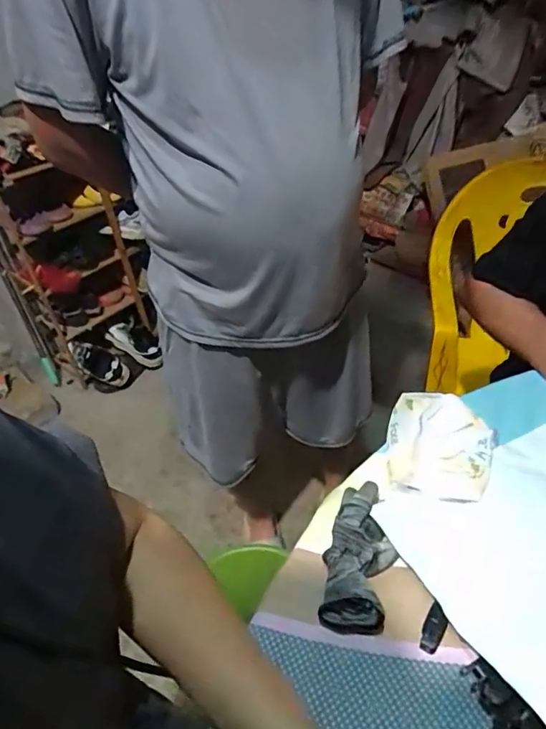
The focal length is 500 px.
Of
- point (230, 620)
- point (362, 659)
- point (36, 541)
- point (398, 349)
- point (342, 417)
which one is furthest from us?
point (398, 349)

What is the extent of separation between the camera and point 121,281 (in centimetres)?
206.0

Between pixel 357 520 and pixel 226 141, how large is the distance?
1.522 feet

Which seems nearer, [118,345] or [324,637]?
[324,637]

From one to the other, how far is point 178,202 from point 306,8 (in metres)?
0.28

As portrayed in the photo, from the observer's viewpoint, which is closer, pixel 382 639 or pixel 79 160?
pixel 382 639

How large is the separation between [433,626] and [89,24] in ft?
2.40

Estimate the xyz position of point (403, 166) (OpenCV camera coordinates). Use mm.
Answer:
(689, -1049, 2640)

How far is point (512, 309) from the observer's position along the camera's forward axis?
2.489ft

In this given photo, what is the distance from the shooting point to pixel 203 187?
2.048 feet

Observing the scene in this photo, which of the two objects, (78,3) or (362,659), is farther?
(78,3)

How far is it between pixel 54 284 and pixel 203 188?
130.9 cm

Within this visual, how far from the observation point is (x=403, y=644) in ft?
1.47

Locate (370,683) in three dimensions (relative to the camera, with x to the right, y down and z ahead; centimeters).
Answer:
(8.5, 27.8, 43.4)

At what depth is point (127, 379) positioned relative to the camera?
207.2 centimetres

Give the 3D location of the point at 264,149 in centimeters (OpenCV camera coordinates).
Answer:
(-1.0, -25.6, 59.6)

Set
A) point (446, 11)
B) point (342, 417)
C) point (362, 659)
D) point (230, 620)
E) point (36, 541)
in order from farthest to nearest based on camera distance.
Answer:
point (446, 11), point (342, 417), point (362, 659), point (230, 620), point (36, 541)

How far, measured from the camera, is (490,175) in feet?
4.22

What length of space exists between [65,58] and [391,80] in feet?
7.31

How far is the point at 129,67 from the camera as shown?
0.59 metres

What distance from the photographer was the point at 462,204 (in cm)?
137.9

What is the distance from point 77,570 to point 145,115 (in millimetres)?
546

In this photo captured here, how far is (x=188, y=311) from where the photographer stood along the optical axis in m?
0.78
